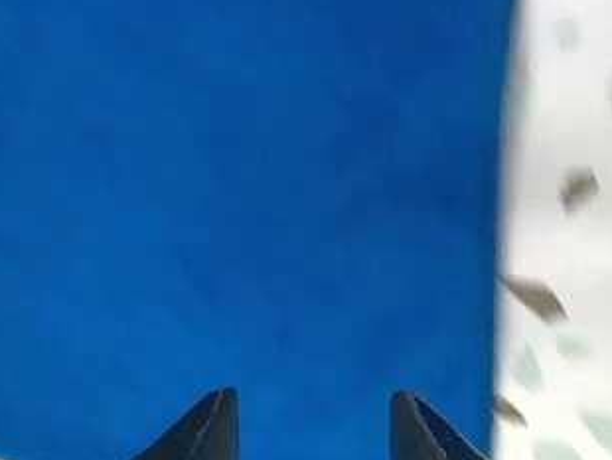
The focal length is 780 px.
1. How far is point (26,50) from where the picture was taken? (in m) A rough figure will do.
Depth: 0.22 meters.
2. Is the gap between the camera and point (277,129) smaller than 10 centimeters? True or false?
false
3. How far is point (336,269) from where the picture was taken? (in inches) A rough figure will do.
Its depth is about 8 inches.
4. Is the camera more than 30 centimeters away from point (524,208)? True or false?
false
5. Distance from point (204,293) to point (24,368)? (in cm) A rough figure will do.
About 9 centimeters.
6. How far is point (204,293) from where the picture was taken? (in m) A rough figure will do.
Approximately 0.23 meters.
